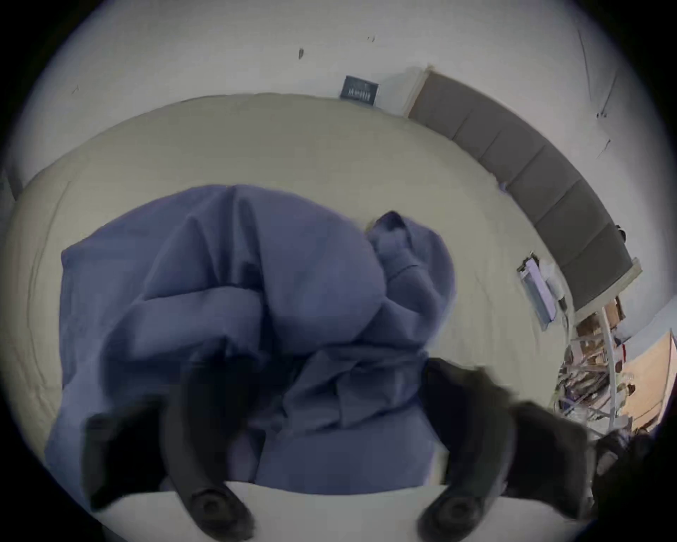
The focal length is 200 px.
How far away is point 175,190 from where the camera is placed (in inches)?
6.35

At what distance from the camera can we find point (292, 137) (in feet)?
0.943

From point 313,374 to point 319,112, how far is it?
1.948 ft

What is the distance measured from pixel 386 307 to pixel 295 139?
32.1cm

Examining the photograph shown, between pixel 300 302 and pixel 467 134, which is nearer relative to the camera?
pixel 300 302

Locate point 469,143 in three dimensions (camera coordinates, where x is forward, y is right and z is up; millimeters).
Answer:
(552, 500, 490)

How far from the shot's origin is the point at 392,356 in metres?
0.091

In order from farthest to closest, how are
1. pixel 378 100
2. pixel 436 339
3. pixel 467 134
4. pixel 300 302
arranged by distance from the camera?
pixel 378 100 → pixel 467 134 → pixel 436 339 → pixel 300 302

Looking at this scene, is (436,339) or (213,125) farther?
(213,125)

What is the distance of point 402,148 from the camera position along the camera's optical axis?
40.0 centimetres

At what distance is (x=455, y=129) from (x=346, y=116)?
490 mm

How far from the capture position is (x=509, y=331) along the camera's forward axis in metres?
0.205

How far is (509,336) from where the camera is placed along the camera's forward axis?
0.655 feet

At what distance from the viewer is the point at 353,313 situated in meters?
0.086

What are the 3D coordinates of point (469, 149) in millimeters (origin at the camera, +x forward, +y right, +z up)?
(563, 497, 468)

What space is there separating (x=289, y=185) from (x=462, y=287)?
23.7cm

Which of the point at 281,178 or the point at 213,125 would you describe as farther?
the point at 213,125

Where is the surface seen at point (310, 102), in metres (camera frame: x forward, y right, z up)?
(0.492, -0.093, 0.550)

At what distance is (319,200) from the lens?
8.25 inches

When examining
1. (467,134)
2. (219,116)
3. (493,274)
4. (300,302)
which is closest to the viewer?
(300,302)

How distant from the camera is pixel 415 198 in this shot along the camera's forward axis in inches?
10.97

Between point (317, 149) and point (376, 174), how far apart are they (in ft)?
0.339

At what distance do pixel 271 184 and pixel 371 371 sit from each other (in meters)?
0.208
